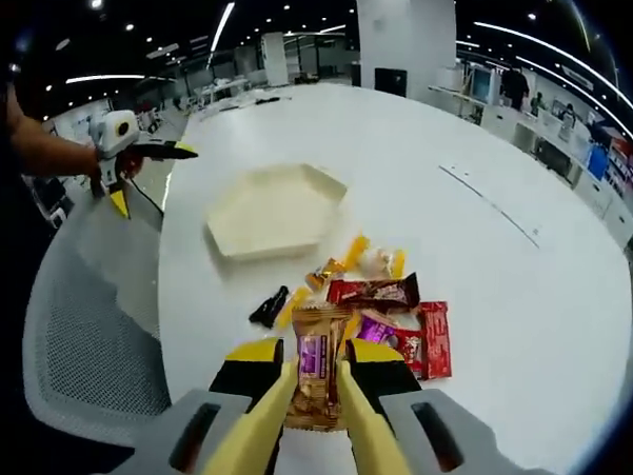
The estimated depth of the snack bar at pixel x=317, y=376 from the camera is 10.5 cm.
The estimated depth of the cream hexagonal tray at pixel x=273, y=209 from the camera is 34.4 cm.
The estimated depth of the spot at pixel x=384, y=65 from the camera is 221.2 cm.
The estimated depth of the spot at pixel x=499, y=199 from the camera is 34.0 cm.
